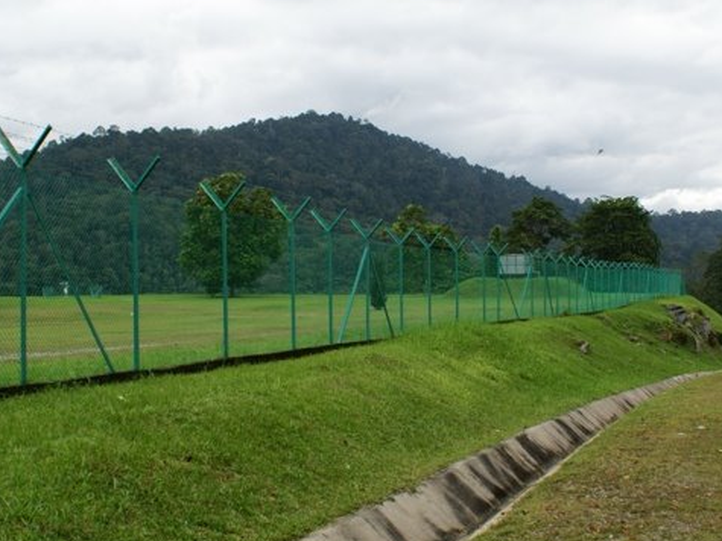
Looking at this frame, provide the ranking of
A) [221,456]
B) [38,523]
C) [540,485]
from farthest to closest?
[540,485], [221,456], [38,523]

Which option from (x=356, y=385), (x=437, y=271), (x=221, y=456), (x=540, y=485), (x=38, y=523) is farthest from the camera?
(x=437, y=271)

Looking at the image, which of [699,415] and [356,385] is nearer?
[356,385]

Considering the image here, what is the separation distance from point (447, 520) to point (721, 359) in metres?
42.6

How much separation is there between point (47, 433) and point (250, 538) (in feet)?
6.38

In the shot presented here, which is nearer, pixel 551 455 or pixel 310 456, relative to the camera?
pixel 310 456

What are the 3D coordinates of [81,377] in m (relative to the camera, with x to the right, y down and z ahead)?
(-2.99, 1.15, 10.46)

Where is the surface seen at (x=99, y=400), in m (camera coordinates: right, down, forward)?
(-2.50, 1.24, 9.33)

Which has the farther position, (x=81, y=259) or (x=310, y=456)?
(x=81, y=259)

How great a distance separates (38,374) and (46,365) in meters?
0.38

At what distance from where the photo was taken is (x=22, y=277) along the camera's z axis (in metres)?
10.2

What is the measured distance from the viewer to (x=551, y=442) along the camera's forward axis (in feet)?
47.7

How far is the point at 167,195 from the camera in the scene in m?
13.5

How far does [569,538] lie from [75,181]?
22.0 ft

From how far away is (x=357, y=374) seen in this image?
13.8 meters

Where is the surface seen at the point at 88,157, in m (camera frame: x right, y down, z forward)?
(-15.05, -6.27, 53.91)

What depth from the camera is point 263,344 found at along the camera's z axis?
15065mm

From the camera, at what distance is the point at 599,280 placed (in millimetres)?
45198

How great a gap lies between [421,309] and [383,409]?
32.3 feet

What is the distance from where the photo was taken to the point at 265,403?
33.9ft

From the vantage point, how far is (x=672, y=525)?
27.8ft

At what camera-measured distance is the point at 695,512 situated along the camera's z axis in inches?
351

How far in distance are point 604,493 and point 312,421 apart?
3.20m
